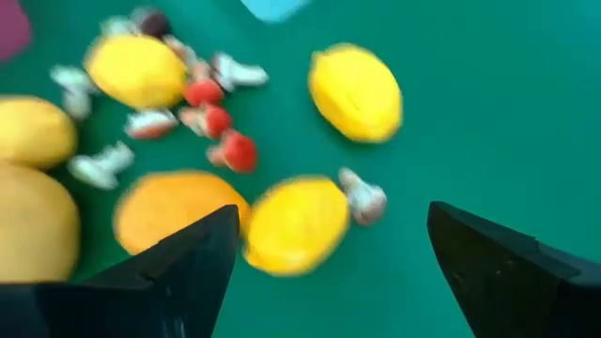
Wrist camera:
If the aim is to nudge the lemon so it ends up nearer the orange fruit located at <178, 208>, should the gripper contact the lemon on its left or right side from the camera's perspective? right
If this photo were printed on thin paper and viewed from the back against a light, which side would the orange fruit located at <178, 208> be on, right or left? right
